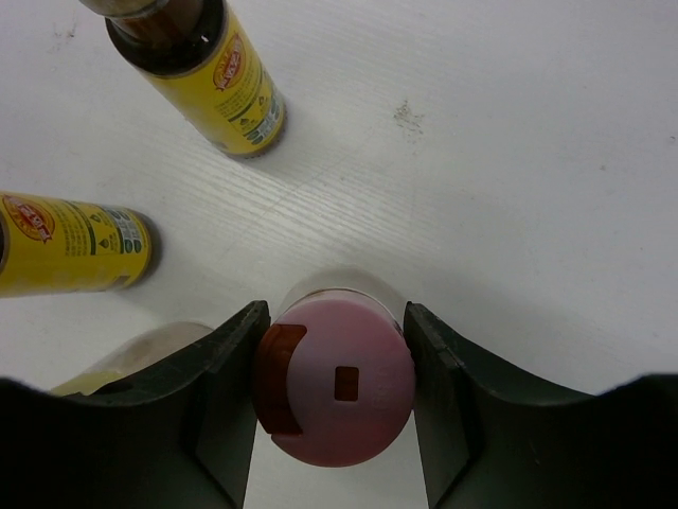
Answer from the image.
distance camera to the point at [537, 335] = 9 inches
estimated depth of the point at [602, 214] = 9 inches
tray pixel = no tray in view
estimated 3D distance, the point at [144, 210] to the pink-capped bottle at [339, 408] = 7 inches
